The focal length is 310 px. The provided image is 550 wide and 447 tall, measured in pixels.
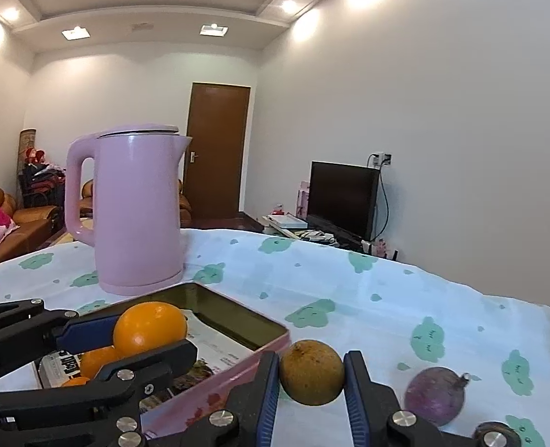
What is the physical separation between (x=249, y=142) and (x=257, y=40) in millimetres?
1576

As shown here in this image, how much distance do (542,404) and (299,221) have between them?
223.9 cm

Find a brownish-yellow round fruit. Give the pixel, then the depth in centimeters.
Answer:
(311,372), 9.8 centimeters

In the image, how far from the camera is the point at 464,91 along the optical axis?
123.8 cm

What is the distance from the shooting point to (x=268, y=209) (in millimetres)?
3612

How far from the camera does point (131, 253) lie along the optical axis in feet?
1.237

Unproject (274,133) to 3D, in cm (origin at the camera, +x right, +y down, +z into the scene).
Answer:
(-2.9, -107.2, 353.5)

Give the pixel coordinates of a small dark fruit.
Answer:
[511,433]

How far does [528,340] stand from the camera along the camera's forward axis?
0.825 ft

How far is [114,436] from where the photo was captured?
0.066m

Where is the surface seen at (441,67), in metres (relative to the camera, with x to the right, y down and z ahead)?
(0.866, -0.916, 1.361)

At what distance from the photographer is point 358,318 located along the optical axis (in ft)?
1.128

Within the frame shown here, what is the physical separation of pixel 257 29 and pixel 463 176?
11.466 feet

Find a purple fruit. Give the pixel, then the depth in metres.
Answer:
(435, 395), 0.173 metres

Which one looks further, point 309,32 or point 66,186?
point 309,32

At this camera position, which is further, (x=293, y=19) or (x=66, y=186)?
(x=293, y=19)

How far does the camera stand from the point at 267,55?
398.5 centimetres

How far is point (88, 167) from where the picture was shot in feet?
11.632

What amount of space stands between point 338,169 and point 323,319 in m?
1.799

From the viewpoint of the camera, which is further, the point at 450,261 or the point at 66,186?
the point at 450,261
